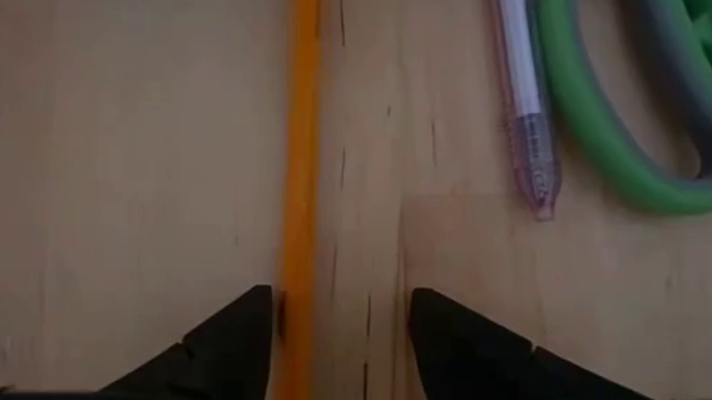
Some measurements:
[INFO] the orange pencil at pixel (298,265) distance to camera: 11.4 cm
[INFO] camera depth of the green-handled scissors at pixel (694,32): 10.9 cm
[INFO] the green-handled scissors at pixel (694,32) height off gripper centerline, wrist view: Up by 6.4 cm
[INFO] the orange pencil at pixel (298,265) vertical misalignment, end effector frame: Up by 0.9 cm
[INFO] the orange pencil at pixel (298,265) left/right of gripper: Left
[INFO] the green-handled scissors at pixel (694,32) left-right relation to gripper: Right
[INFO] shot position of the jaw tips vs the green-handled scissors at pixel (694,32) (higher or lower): Lower
